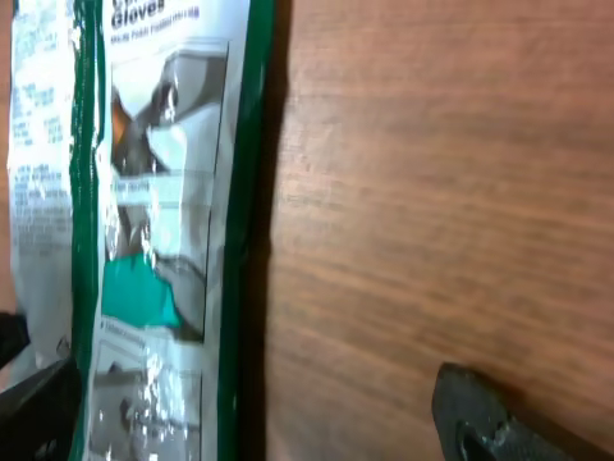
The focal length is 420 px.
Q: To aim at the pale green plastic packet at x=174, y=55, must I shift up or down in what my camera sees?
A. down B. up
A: B
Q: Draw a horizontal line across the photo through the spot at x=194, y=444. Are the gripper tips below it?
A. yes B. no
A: B
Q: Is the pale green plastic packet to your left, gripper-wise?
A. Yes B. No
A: A
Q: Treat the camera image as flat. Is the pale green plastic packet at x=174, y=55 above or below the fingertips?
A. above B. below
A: A
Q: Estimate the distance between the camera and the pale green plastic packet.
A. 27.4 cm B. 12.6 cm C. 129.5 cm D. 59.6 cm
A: B
